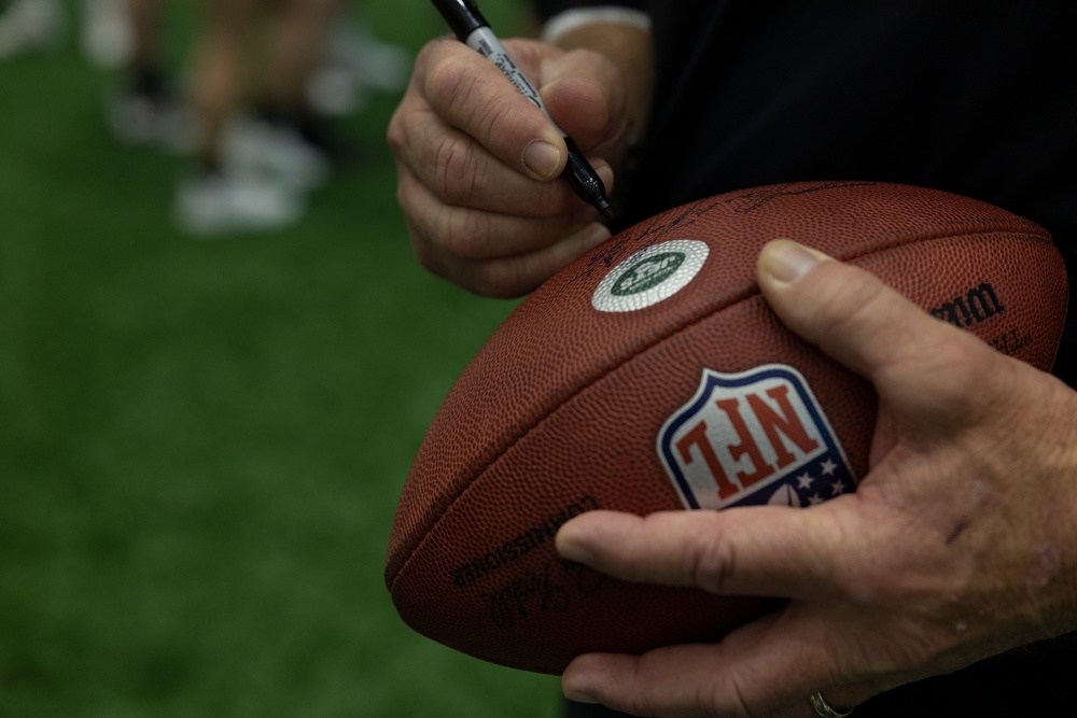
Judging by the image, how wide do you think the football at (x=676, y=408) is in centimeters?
Looks like 14.1 cm.
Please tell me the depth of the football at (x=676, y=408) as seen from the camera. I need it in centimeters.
Its depth is about 50.4 cm.
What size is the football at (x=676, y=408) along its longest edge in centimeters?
Approximately 25.5 cm.
